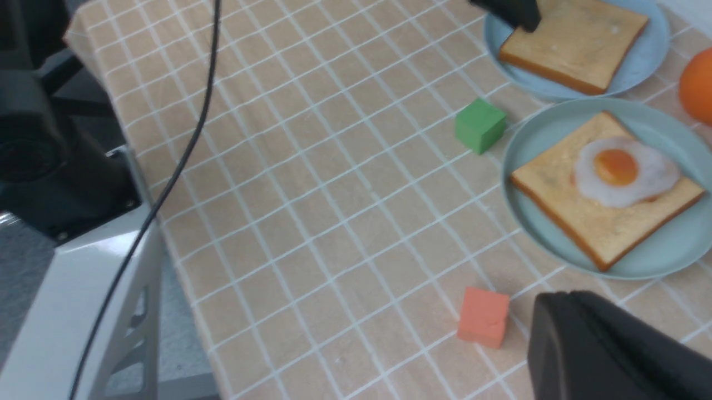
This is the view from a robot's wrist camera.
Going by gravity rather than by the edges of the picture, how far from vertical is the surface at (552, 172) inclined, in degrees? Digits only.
88
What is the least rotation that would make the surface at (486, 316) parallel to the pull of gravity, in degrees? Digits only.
89
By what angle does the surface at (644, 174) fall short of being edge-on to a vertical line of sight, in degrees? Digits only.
78
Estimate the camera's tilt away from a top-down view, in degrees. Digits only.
30
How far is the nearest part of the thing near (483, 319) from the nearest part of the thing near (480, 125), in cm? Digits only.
15.0
